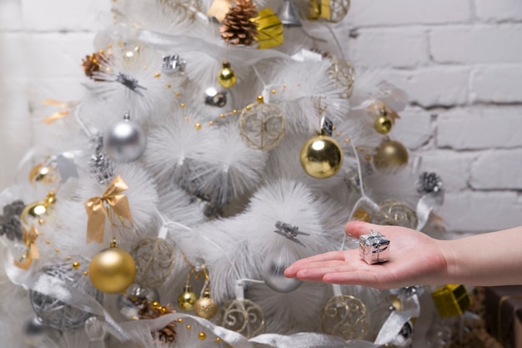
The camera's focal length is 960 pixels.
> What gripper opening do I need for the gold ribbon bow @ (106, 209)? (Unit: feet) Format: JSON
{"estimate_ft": 0.2}
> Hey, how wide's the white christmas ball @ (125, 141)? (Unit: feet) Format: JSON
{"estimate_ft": 0.2}
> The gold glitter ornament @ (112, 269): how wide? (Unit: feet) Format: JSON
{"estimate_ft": 0.2}
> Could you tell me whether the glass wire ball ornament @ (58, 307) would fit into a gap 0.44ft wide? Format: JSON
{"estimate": true}
